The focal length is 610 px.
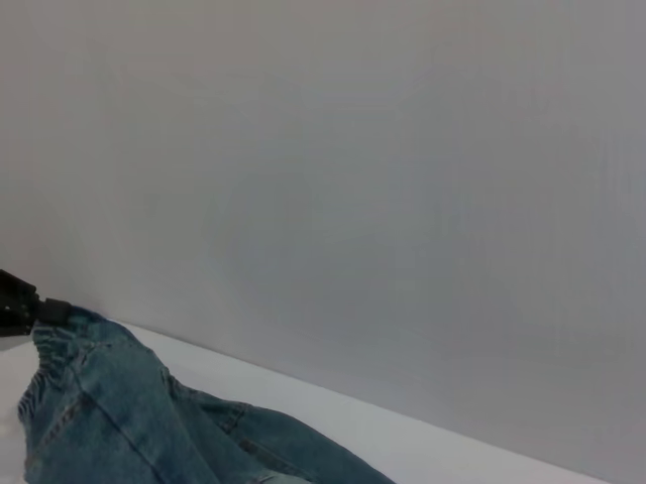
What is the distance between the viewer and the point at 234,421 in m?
0.493

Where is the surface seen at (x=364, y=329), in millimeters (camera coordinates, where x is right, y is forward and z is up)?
(30, 526, -74)

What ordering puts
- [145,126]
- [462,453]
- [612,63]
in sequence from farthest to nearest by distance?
[145,126] > [462,453] > [612,63]

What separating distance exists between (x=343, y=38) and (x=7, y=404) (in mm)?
527

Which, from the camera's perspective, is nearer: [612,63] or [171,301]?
[612,63]

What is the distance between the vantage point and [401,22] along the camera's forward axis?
416 millimetres

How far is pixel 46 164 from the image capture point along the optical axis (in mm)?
846

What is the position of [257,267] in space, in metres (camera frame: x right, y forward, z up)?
(-0.071, 0.602, -0.024)

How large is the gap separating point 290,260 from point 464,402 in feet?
0.654

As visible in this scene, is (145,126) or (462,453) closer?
(462,453)

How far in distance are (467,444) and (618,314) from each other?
0.166 metres

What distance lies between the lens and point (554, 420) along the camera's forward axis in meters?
0.427

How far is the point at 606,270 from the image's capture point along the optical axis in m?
0.370

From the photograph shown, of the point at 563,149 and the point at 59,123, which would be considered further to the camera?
the point at 59,123

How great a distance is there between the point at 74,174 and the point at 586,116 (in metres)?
0.658

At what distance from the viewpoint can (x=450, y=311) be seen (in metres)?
0.458

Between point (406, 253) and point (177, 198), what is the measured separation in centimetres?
29.8

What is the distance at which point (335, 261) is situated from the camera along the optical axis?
1.722 feet

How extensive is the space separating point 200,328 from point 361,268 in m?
0.282

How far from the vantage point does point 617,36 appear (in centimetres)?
32.7

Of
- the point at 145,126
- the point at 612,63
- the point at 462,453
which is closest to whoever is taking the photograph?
the point at 612,63

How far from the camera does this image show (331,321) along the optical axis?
0.552 metres

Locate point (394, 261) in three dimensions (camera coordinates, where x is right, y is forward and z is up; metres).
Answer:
(0.051, 0.480, -0.014)
